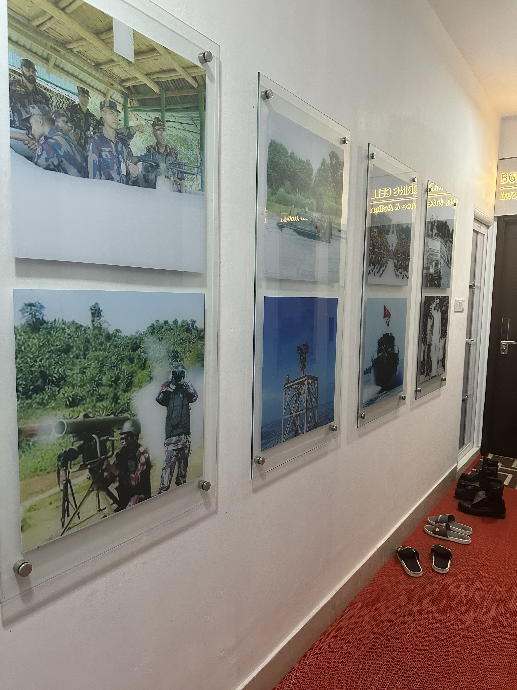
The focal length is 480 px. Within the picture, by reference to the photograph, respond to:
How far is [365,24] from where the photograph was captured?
79.5 inches

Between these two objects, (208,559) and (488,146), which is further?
(488,146)

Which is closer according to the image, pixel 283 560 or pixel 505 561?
pixel 283 560

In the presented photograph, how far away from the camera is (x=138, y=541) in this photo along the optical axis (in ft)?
4.00

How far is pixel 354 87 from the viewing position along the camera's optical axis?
6.54 feet

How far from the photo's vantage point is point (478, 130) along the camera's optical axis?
12.2ft

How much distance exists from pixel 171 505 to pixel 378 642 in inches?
54.2

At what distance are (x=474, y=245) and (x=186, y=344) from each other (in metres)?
3.77

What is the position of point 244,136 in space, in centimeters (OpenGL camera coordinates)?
(-4, 63, -144)

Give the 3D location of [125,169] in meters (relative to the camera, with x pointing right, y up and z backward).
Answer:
(-0.30, 0.40, -1.08)

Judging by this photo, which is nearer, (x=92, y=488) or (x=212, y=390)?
(x=92, y=488)

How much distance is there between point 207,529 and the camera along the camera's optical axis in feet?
4.71

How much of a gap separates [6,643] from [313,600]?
1407 mm

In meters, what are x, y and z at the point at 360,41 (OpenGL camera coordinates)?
(0.43, 1.27, -2.00)

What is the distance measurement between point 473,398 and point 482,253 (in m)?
1.38

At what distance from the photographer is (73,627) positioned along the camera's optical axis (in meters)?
1.08

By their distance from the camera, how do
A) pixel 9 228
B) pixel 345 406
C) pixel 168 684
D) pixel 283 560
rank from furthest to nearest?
pixel 345 406 → pixel 283 560 → pixel 168 684 → pixel 9 228

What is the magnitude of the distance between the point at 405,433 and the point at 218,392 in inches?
69.0

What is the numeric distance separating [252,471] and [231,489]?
0.34 feet

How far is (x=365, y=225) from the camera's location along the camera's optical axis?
2156 mm

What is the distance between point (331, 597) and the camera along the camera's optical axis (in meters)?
2.15

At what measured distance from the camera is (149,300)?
3.81ft

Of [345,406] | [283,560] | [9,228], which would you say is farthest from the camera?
[345,406]
